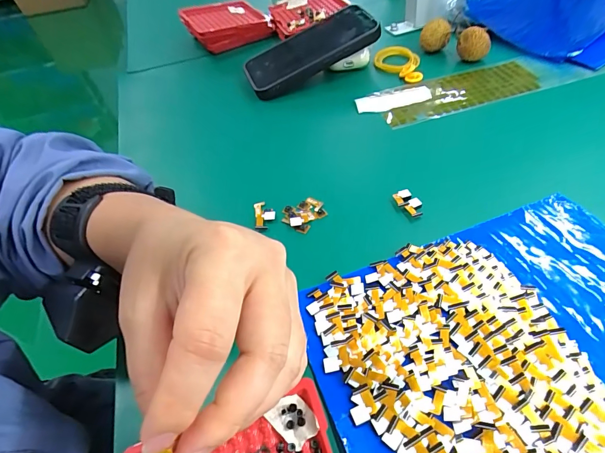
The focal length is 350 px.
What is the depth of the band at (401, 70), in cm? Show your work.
Edges: (376, 52), (423, 76)
Actual span ≈ 6.4 cm
Span in the image = √((423 - 376)² + (76 - 52)²) = 53 px
Distance from the camera = focal length · actual span / span in the image = 350 · 6.4 / 53 = 42.3 cm
